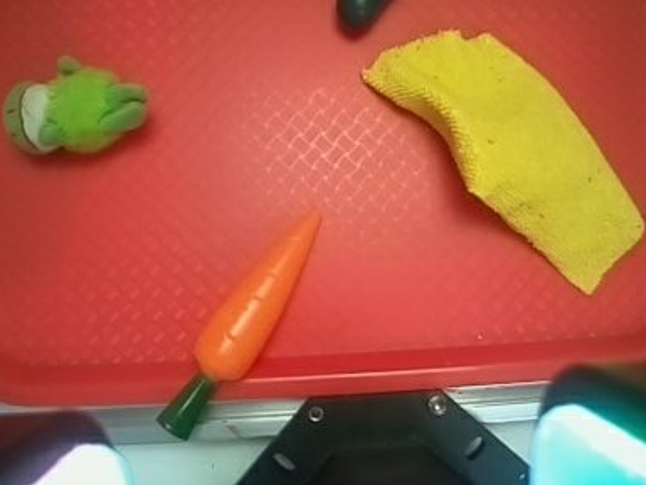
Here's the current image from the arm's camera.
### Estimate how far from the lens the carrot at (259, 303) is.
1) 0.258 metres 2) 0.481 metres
1) 0.258 metres

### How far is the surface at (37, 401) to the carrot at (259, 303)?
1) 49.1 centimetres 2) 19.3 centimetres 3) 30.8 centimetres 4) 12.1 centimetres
4) 12.1 centimetres

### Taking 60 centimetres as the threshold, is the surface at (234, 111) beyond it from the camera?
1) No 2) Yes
1) No

